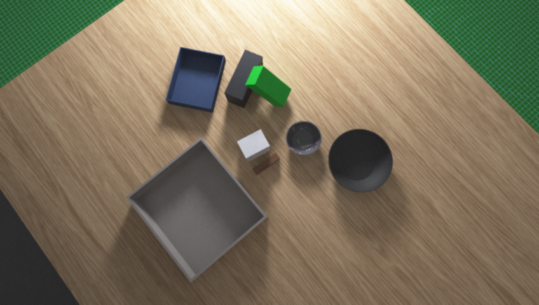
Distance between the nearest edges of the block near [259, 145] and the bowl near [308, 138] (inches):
1.7
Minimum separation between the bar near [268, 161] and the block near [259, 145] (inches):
0.6
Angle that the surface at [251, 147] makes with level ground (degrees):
0
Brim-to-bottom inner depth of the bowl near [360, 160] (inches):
1.6
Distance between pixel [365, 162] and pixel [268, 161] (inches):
9.6
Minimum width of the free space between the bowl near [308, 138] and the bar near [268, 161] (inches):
1.3
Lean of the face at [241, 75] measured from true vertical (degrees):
90
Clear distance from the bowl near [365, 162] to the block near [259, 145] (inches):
5.7
